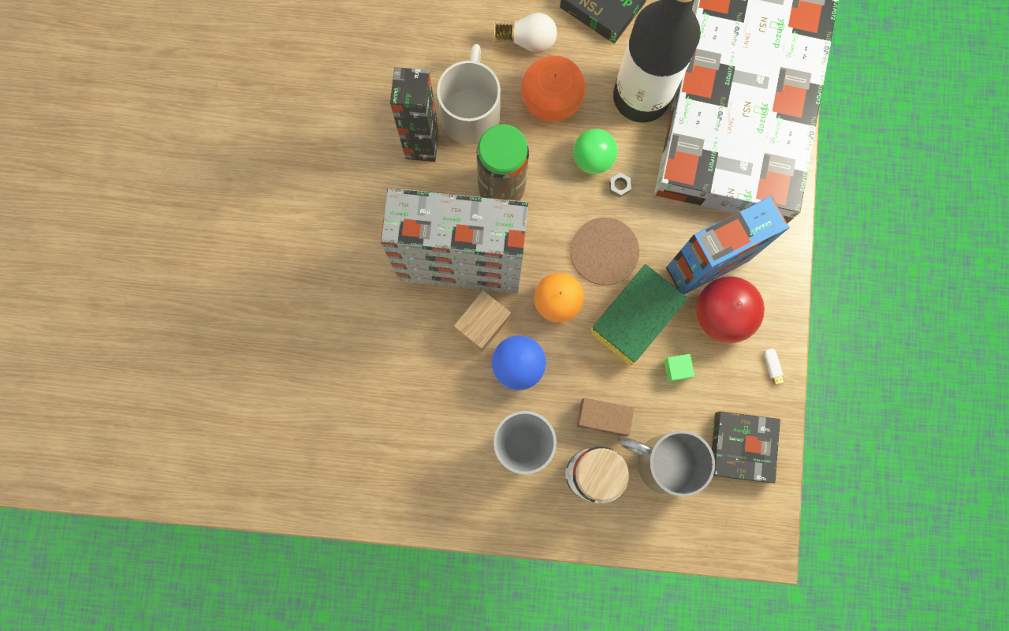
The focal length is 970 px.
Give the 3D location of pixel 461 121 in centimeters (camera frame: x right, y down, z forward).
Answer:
(-5.2, -23.6, 118.2)

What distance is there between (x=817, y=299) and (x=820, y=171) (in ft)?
0.951

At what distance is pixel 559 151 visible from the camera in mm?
1261

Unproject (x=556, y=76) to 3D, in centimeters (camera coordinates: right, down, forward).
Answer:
(6.4, -29.4, 119.7)

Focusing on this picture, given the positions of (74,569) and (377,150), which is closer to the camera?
(377,150)

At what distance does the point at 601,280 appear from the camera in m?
1.230

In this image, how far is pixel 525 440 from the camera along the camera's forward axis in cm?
119.7

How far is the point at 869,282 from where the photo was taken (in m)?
2.119

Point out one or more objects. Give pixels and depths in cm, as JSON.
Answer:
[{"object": "box", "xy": [415, 113], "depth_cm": 108.9}, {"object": "ball", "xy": [519, 363], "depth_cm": 114.9}]

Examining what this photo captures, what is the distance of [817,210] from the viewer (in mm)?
2143

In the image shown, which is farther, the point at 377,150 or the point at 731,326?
the point at 377,150

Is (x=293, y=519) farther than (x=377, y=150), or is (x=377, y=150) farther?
(x=377, y=150)

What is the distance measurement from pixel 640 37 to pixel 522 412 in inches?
17.38

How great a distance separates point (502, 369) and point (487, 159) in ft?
0.814

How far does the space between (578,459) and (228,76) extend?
0.676 meters

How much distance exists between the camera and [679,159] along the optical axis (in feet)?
3.938

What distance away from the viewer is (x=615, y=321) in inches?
46.64

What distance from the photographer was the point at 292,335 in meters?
1.218
